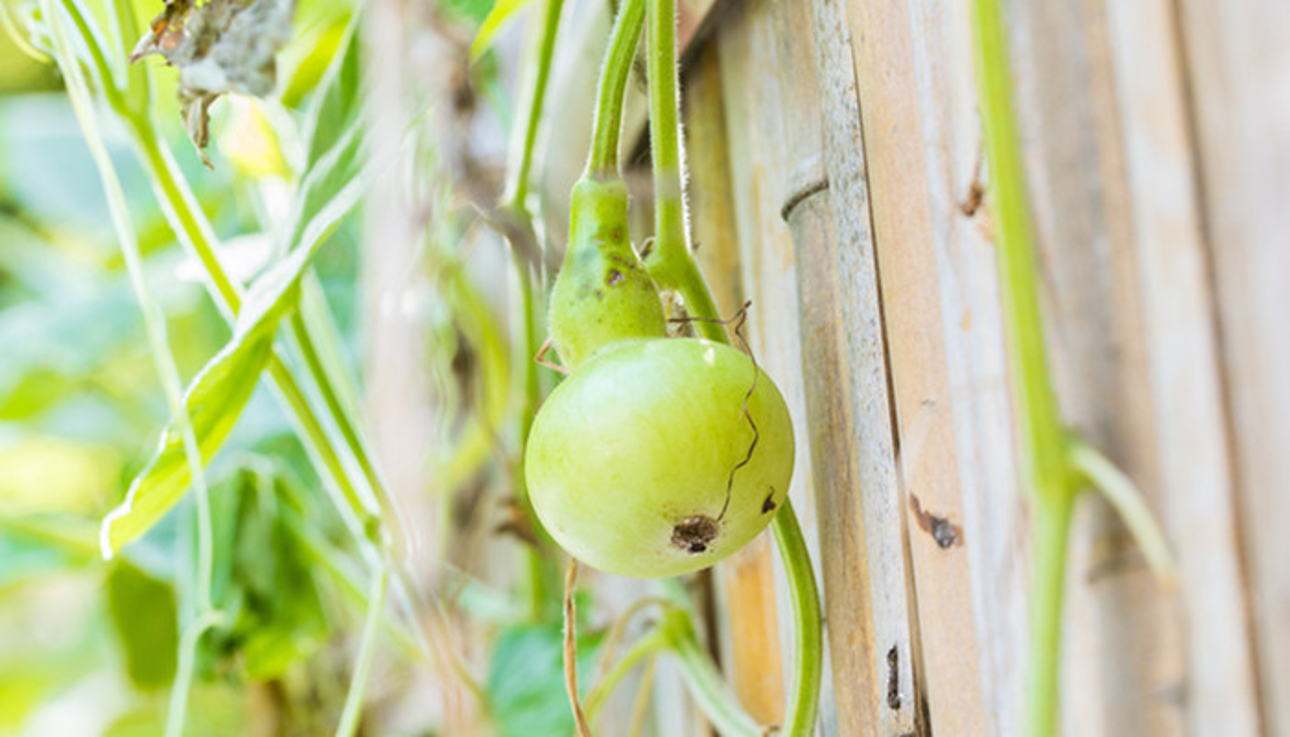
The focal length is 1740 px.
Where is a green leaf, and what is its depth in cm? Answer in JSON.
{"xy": [257, 310], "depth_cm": 67.9}
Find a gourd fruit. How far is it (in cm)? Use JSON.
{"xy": [647, 417], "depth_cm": 51.8}
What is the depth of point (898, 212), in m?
0.549
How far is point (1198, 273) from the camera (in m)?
0.436
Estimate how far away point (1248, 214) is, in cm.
42.9
